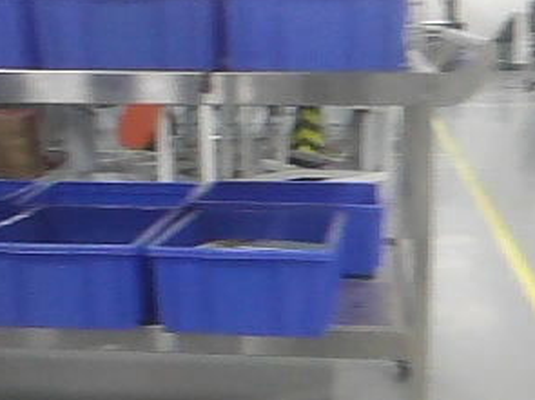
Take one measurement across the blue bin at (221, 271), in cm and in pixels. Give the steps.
True size ≈ 34.3 cm
Edges: (155, 271), (338, 271)
Size in pixels = 338 - 155 = 183 px
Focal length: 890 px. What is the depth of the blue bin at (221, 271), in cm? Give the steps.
Distance = focal length * true size / size in pixels = 890 * 34.3 / 183 = 166.8 cm
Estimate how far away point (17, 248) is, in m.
1.71
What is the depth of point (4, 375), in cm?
262.2
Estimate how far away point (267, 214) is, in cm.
207.4
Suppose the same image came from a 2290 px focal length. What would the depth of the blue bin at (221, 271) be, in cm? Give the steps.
Distance = focal length * true size / size in pixels = 2290 * 34.3 / 183 = 429.2 cm
